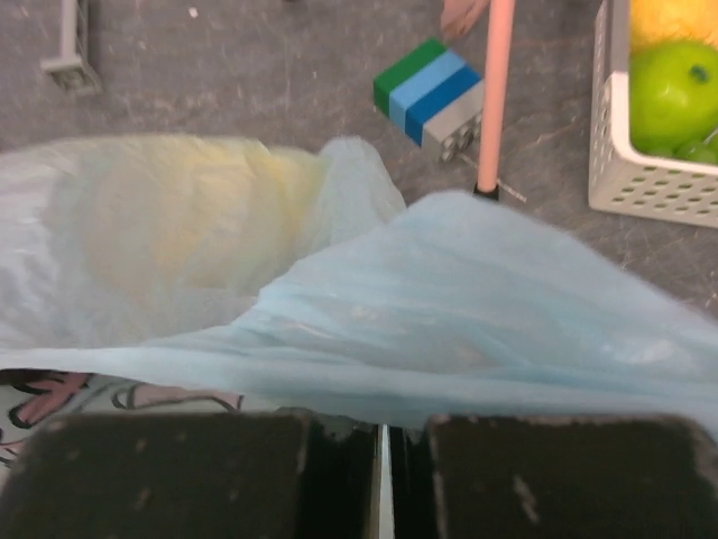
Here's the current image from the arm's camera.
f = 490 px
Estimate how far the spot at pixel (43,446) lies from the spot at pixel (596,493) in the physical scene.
The 3D distance between the spot at pixel (596,493) and the spot at pixel (43,446) comes to 3.7 centimetres.

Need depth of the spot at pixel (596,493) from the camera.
The spot at pixel (596,493) appears at a camera distance of 3.0 centimetres.

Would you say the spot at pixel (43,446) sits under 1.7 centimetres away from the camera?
no

